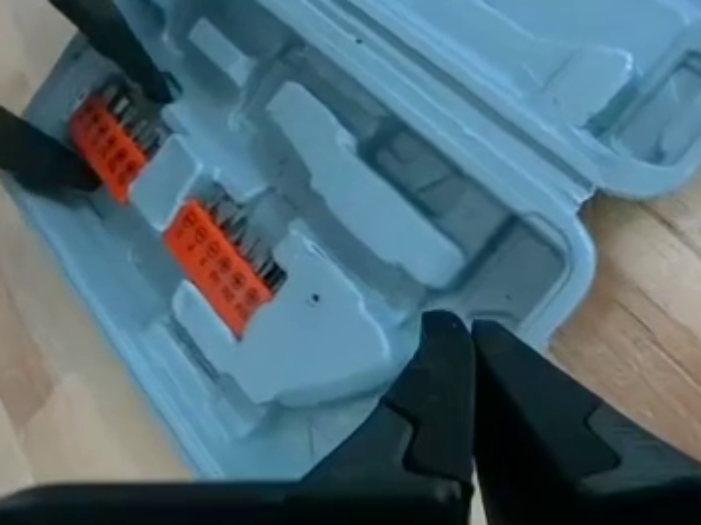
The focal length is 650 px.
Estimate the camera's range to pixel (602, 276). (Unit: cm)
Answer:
about 16.4 cm
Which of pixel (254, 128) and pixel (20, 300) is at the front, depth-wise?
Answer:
pixel (254, 128)
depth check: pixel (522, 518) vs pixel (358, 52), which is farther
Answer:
pixel (358, 52)
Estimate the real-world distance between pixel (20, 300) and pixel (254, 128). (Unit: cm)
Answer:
about 13.6 cm
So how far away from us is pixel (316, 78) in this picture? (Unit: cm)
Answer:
about 20.2 cm
